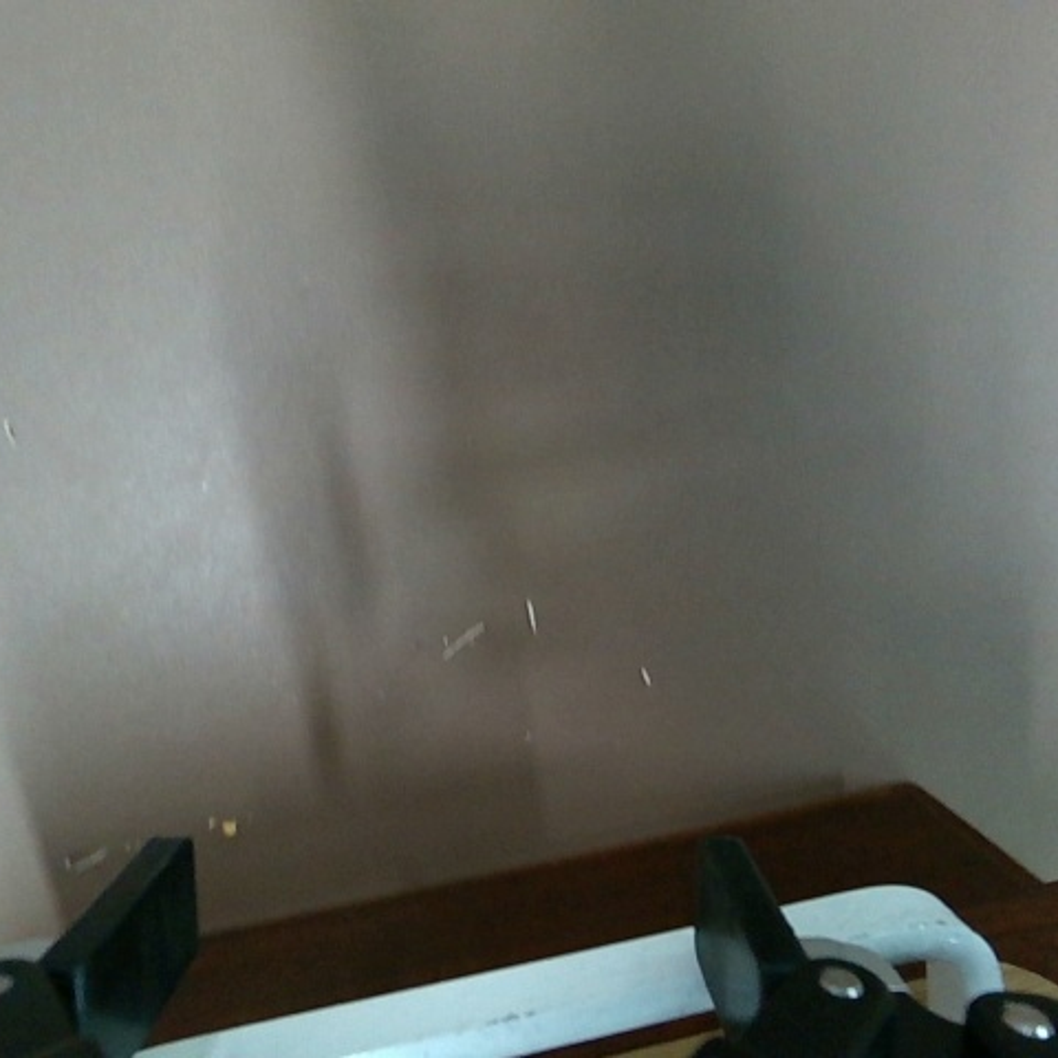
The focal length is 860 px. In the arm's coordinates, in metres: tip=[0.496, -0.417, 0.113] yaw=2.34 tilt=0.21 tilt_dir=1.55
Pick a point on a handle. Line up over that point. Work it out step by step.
Handle: pixel (558, 997)
Where the gripper would land: (414, 642)
Gap right in the image ≈ 0.016 m
Gap up in the image ≈ -0.010 m
Image right, in the arm's axes = (cos(yaw), sin(yaw)) = (cos(2.34), sin(2.34)) = (-0.696, 0.718)
Image up, in the arm's axes = (-sin(yaw), cos(yaw)) = (-0.718, -0.696)
Move = gap right · image right + gap up · image up = 0.016 · (-0.696, 0.718) + (-0.010) · (-0.718, -0.696) = (-0.004, 0.018) m
New position = tip + move = (0.496, -0.417) + (-0.004, 0.018) = (0.492, -0.399) m
Distance to move = √((-0.004)² + 0.018²) = 0.018 m
Lined up before moving (within 0.02 m)? 0.018 < 0.02, so yes
